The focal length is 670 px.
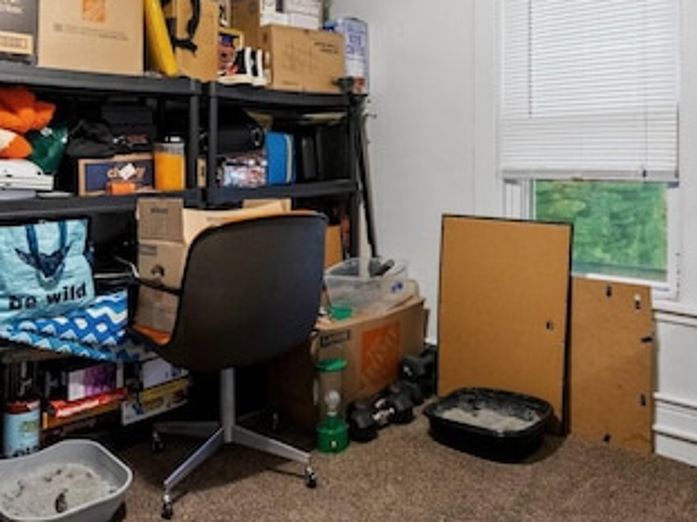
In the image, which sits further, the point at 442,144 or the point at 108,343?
the point at 442,144

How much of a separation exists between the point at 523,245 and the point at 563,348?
48cm

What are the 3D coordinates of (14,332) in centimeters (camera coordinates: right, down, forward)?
(-116, 23, 244)

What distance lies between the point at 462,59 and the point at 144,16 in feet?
4.90

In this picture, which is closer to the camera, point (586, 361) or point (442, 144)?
point (586, 361)

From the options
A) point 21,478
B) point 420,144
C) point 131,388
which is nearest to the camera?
point 21,478

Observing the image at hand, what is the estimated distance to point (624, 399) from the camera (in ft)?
9.08

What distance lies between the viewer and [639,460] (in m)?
2.67

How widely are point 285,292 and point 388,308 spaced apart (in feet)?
2.99

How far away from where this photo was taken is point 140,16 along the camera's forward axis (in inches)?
103

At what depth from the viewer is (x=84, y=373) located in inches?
108

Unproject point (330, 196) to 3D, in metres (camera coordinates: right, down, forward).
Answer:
(-0.09, -0.37, 3.62)

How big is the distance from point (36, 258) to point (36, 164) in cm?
37

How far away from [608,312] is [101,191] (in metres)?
2.12

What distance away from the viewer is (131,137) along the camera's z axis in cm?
281

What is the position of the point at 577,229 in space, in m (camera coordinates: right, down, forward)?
(1.05, -0.15, 2.99)

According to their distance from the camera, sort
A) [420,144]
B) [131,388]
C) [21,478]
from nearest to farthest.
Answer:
[21,478] → [131,388] → [420,144]

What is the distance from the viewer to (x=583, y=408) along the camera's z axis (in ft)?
9.43

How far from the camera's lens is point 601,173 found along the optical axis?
2.84 meters

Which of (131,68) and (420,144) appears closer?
(131,68)

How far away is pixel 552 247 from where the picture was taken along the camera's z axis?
2.90 meters

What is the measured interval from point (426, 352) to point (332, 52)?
1.61 m

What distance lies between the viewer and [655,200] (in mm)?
2746
